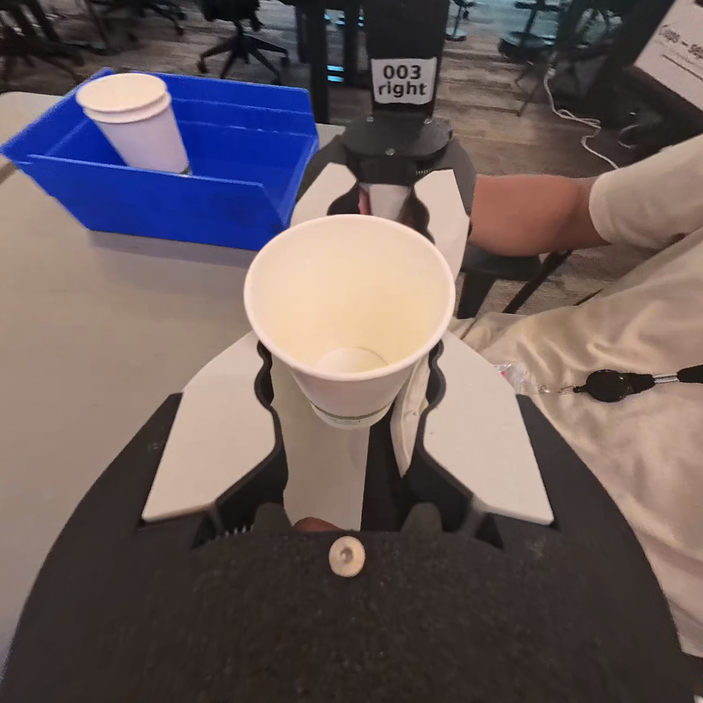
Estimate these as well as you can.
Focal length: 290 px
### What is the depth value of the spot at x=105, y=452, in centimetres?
about 26 centimetres

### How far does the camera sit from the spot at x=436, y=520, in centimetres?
about 6 centimetres

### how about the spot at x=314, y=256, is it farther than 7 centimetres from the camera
yep

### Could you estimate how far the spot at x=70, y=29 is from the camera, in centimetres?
about 253 centimetres

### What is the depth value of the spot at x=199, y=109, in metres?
about 0.42 metres

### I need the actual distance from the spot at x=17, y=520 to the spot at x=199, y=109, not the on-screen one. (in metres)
about 0.52 metres

